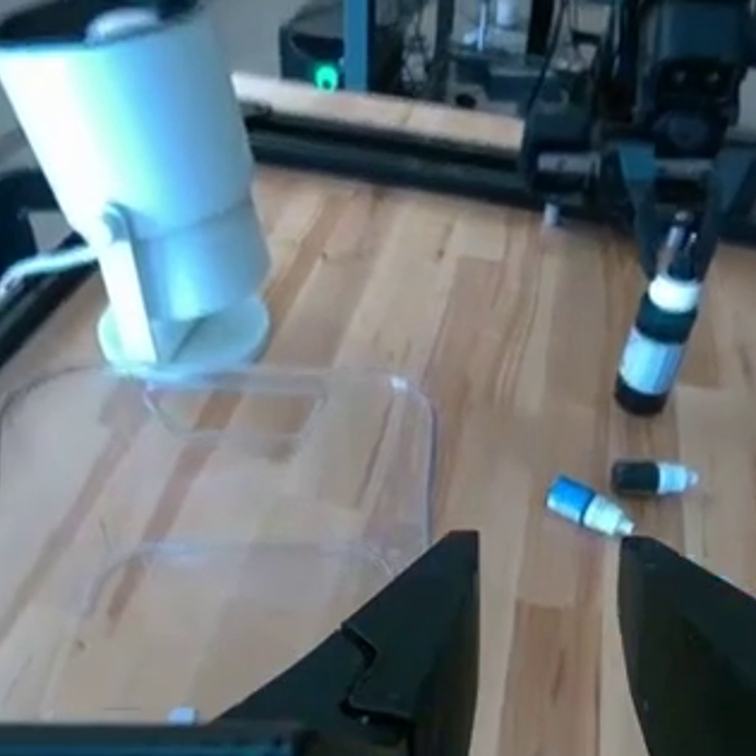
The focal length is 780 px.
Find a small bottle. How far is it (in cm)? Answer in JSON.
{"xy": [639, 476], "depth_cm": 44.0}
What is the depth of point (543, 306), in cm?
57.5
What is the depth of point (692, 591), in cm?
8.6
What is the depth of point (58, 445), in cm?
42.7
